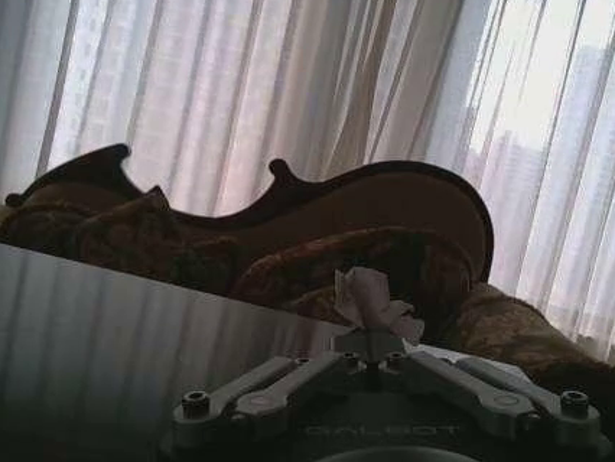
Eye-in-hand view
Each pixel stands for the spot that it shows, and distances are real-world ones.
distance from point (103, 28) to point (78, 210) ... 116 centimeters.
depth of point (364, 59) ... 253 centimeters.
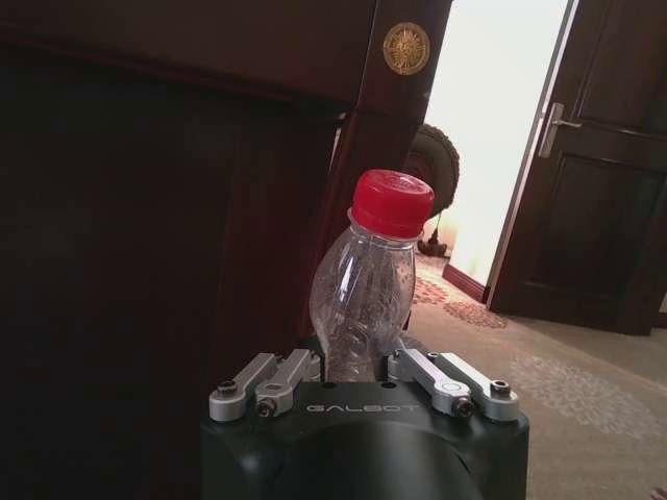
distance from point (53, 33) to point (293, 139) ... 49 centimeters.
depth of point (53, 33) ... 32 centimeters.
